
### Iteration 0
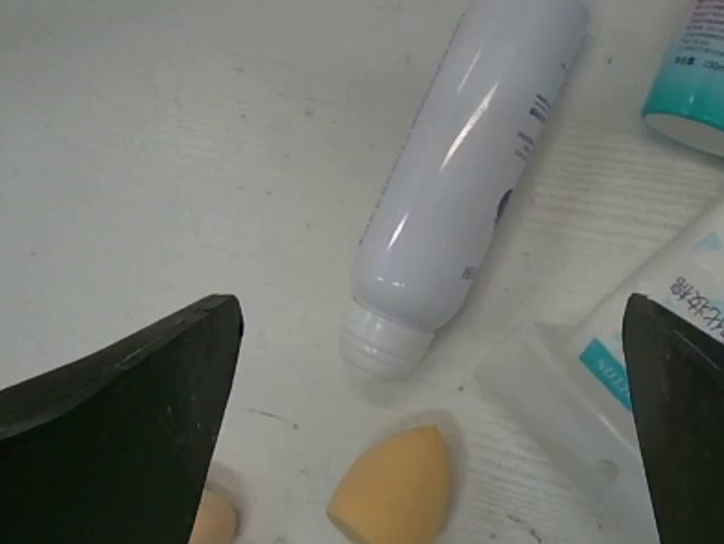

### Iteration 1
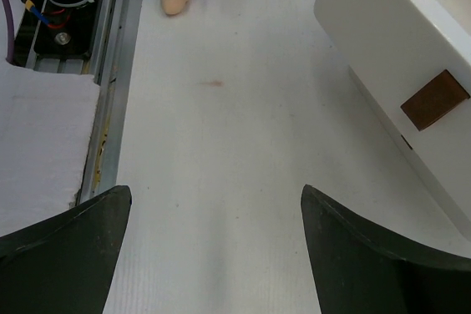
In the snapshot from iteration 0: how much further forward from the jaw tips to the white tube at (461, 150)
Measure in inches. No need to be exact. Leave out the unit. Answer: 4

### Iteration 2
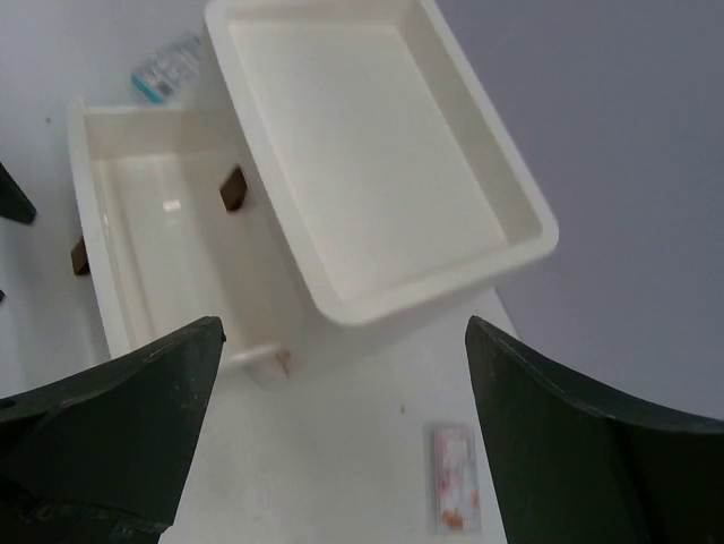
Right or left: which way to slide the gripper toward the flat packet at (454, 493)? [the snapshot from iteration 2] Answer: right

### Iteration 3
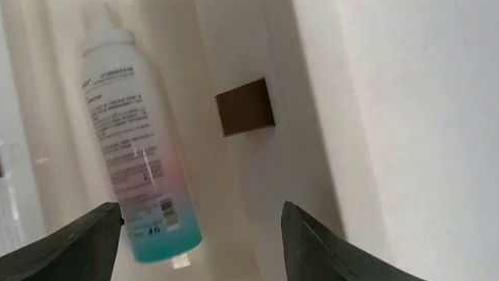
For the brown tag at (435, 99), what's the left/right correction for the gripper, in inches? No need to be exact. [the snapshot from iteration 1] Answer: right: 5
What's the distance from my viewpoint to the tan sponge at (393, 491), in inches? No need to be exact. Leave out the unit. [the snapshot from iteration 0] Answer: 10
